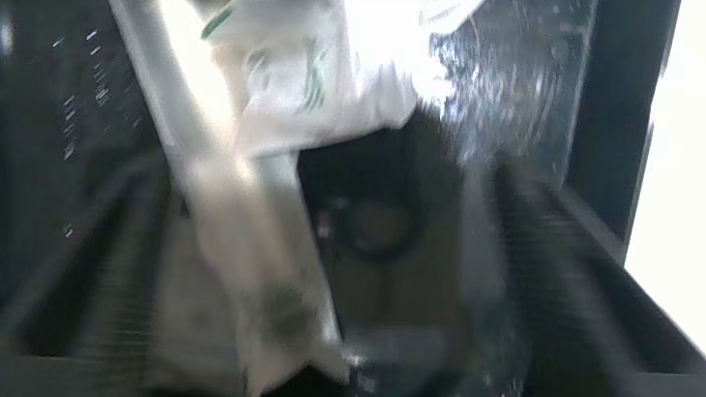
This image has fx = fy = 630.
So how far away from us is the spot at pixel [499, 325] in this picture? Roughly 0.215 meters from the viewpoint.
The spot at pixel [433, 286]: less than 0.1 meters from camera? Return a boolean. False
